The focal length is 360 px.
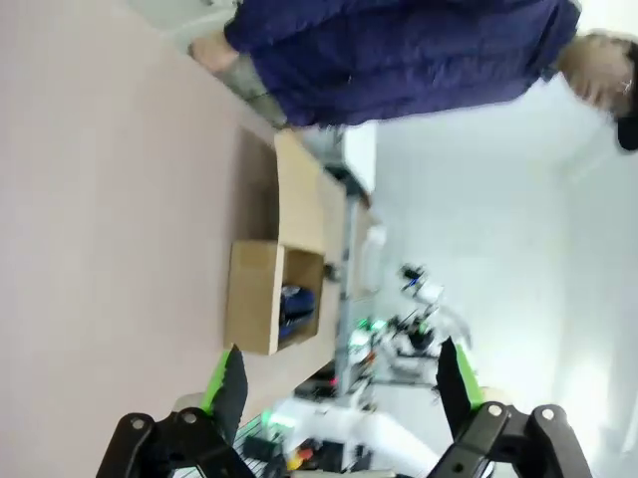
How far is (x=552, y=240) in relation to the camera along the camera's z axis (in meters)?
2.942

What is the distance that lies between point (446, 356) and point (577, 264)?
3.312 m

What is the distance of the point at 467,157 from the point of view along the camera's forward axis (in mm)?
3238

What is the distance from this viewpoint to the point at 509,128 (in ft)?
8.417

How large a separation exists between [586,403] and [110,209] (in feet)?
10.210

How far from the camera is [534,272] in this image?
2.992 metres

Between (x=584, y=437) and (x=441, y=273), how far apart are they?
2013 mm

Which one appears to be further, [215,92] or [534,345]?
[534,345]

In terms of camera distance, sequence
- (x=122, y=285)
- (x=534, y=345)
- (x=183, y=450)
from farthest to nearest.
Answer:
(x=534, y=345) → (x=122, y=285) → (x=183, y=450)

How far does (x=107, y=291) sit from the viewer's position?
346mm

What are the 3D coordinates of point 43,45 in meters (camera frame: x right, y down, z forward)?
(-0.263, -0.190, 0.231)

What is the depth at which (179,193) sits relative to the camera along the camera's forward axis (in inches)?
18.09

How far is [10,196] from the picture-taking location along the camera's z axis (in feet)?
0.749

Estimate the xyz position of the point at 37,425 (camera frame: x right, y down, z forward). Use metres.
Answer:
(-0.272, 0.175, 0.237)

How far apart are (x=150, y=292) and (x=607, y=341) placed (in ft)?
9.135

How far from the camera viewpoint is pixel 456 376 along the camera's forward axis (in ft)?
0.410

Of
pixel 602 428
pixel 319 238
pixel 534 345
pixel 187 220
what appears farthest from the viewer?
pixel 534 345

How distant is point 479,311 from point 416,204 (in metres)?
1.196

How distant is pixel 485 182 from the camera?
10.437 ft

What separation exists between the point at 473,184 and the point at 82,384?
3.465m

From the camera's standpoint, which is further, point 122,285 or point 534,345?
point 534,345

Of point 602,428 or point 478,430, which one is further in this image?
point 602,428

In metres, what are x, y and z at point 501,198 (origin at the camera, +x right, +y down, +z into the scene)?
(1.739, -0.438, 3.126)
